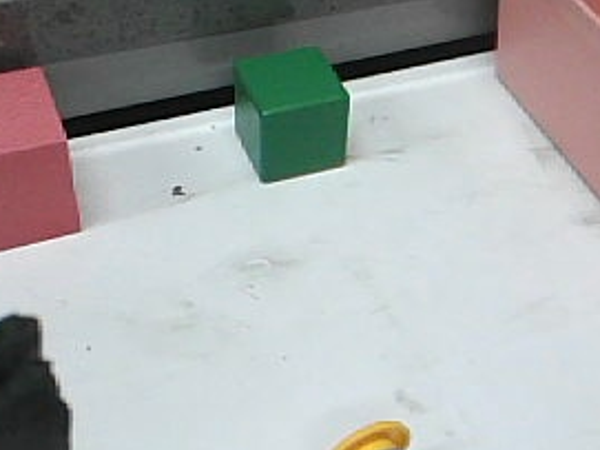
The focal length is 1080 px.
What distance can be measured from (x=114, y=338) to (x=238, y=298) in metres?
0.06

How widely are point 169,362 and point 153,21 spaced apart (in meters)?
0.18

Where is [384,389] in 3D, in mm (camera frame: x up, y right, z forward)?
(-73, 38, 486)

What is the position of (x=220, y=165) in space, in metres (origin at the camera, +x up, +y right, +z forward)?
(0.032, -0.043, 0.589)

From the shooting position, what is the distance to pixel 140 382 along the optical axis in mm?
487

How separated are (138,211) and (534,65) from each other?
0.23 metres

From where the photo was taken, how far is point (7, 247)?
54.0cm

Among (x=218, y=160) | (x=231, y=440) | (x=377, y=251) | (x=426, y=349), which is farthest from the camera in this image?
(x=218, y=160)

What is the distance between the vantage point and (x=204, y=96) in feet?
2.04

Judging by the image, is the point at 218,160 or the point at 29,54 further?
the point at 218,160

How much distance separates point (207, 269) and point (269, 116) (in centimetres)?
8.2

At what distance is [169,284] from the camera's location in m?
0.53

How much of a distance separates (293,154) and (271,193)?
0.02 m

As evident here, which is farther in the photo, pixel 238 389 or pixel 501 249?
pixel 501 249

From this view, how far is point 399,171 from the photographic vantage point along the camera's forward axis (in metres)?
0.59

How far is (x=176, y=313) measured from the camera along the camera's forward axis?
51.5 cm

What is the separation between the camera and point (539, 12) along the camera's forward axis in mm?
569

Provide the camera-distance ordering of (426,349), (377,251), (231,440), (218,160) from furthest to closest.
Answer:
1. (218,160)
2. (377,251)
3. (426,349)
4. (231,440)

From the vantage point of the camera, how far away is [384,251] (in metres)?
0.55

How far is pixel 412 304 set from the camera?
520mm

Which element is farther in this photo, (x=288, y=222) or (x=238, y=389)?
(x=288, y=222)

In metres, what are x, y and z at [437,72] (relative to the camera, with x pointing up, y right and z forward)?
(0.093, 0.083, 0.652)

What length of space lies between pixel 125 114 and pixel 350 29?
0.14 meters
